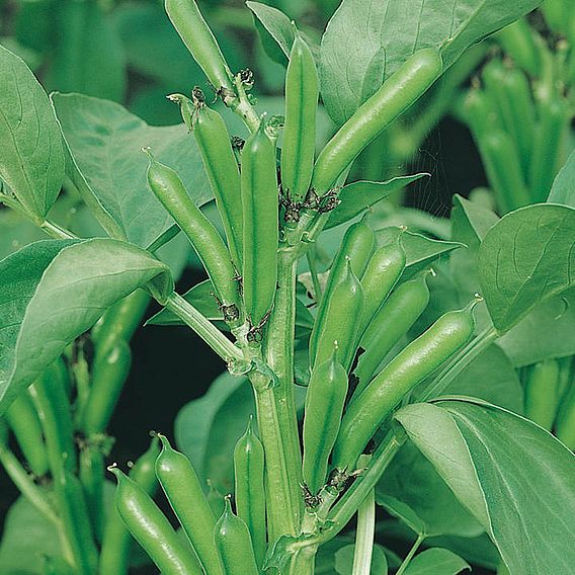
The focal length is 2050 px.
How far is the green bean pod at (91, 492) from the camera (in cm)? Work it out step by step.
Edges: (95, 445), (95, 539)
Actual size: about 5.5 cm
Apparent size = 539 - 445 = 94 px
Distance = focal length * actual size / apparent size = 2050 * 5.5 / 94 = 119.9 cm
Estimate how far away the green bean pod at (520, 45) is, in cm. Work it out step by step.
Edges: (506, 27), (538, 77)
Actual size: about 5.1 cm
Apparent size = sqrt((538 - 506)^2 + (77 - 27)^2) = 59 px
Distance = focal length * actual size / apparent size = 2050 * 5.1 / 59 = 177.2 cm
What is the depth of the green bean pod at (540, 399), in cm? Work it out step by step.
Edges: (552, 359), (547, 430)
Actual size: about 4.0 cm
Apparent size = sqrt((552 - 547)^2 + (430 - 359)^2) = 71 px
Distance = focal length * actual size / apparent size = 2050 * 4.0 / 71 = 115.5 cm
